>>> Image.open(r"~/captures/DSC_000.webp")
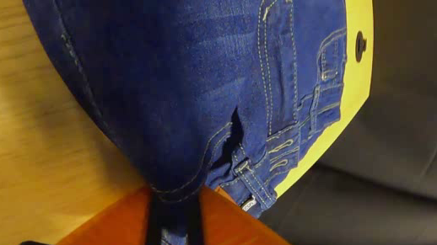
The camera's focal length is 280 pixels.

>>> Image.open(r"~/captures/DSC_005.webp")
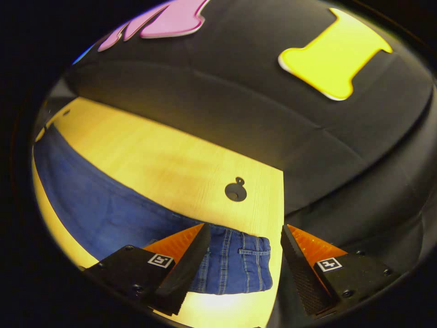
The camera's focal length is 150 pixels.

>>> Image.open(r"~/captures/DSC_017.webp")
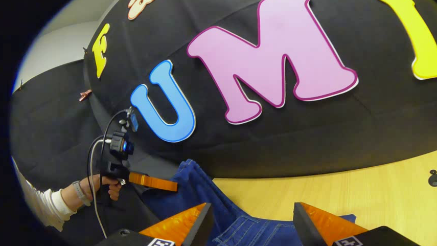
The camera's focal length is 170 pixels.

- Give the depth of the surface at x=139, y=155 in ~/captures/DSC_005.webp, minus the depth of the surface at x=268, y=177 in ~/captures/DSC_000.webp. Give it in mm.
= 141
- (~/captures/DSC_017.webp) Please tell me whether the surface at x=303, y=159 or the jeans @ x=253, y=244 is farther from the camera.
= surface at x=303, y=159
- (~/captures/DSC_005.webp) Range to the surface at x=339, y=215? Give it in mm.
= 337
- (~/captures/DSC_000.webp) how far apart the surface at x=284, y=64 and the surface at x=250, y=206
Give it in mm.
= 114
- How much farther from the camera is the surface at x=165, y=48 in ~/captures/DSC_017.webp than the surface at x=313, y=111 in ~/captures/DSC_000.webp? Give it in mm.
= 236
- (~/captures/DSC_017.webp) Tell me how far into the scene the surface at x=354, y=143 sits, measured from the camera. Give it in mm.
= 309
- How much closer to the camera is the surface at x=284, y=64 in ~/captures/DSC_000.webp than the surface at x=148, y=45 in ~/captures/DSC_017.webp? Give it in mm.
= 338
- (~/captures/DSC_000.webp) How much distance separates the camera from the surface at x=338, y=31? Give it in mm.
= 248
